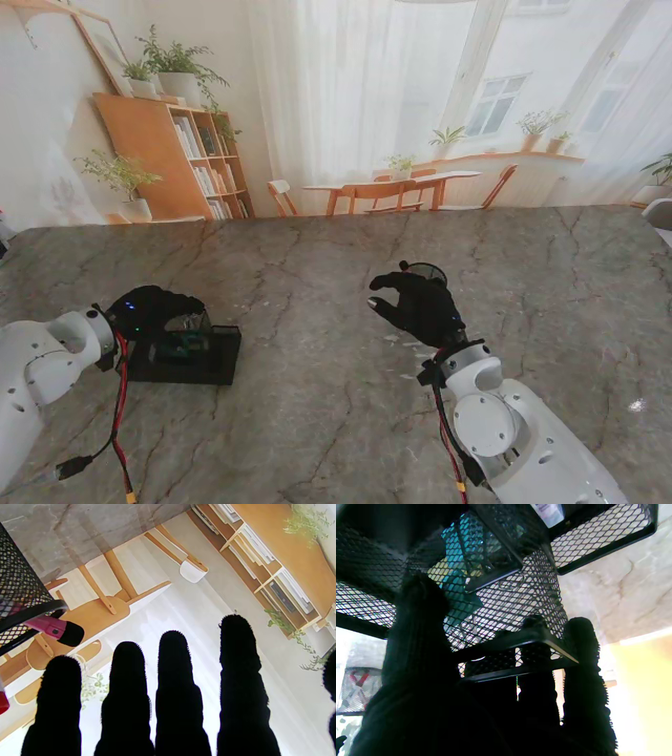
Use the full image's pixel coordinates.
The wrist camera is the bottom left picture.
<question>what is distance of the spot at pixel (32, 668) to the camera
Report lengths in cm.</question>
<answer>43.2 centimeters.</answer>
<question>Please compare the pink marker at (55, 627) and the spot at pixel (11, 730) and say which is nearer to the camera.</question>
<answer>The pink marker at (55, 627).</answer>
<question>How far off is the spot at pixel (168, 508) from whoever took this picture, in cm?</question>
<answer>46.6 centimeters.</answer>
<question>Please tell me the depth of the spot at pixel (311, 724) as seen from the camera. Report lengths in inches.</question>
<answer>19.2 inches.</answer>
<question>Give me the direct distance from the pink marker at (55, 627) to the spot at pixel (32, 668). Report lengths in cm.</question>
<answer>28.1 centimeters.</answer>
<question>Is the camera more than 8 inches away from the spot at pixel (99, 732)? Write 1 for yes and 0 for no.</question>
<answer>1</answer>
